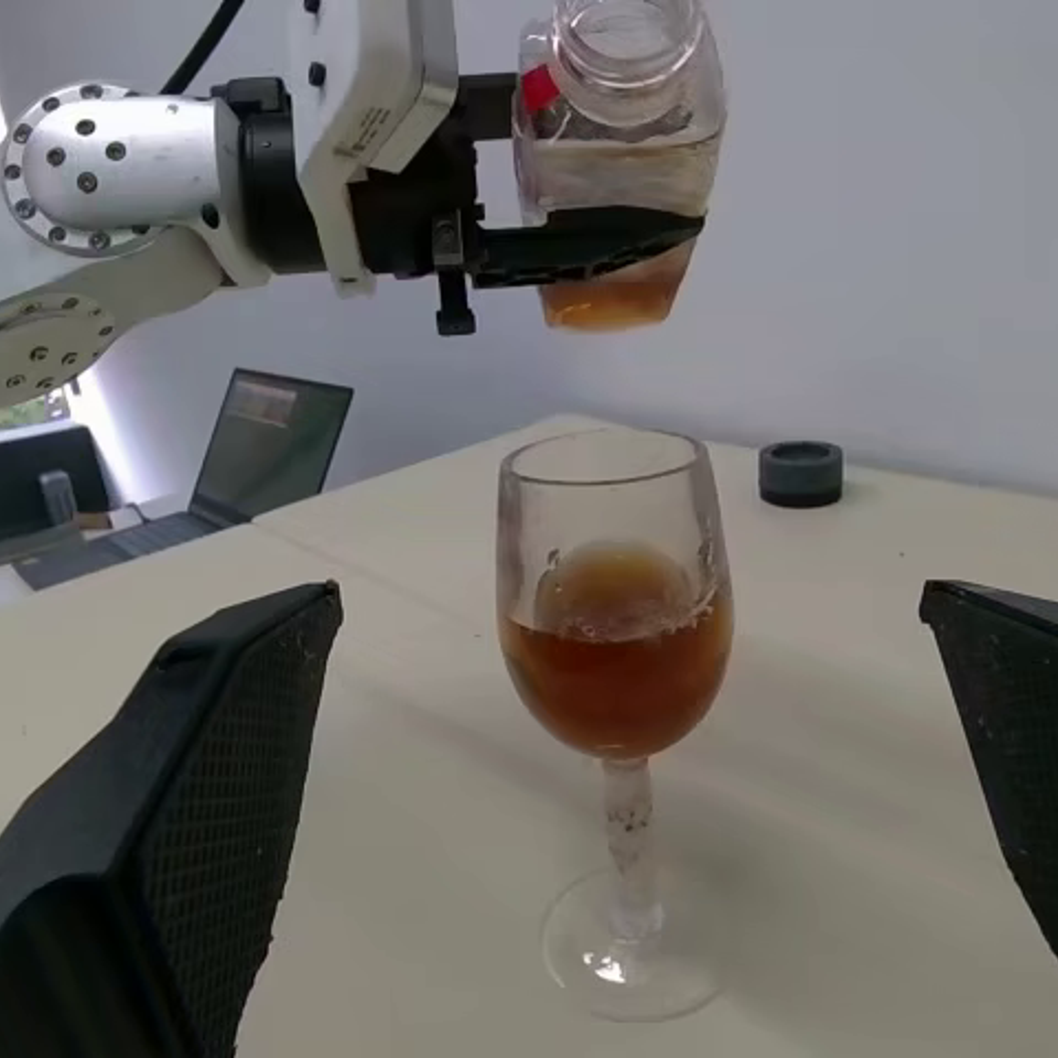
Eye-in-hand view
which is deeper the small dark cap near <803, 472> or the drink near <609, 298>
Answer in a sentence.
From the camera's viewpoint, the farther of the small dark cap near <803, 472> and the drink near <609, 298> is the small dark cap.
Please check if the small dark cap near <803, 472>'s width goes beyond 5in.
nope
